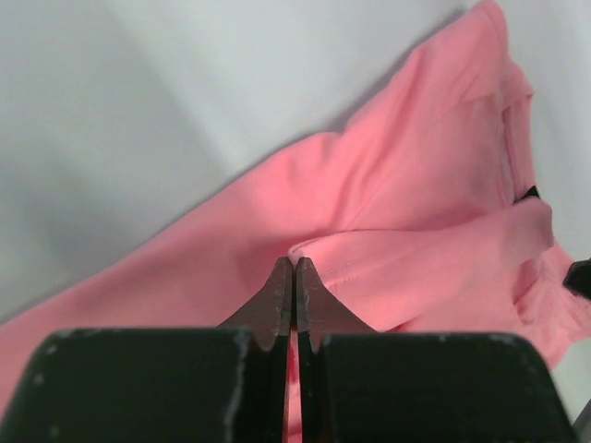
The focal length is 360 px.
<question>Depth of the point at (42, 286) from the viewer? I need it in m.</question>
<answer>The point at (42, 286) lies at roughly 0.137 m from the camera.</answer>
<question>am i right that the point at (528, 116) is further from camera than the point at (87, 278)</question>
<answer>Yes.</answer>
<question>depth of the point at (541, 305)
I need it in m.</question>
<answer>Seen from the camera, the point at (541, 305) lies at a depth of 0.241 m.</answer>
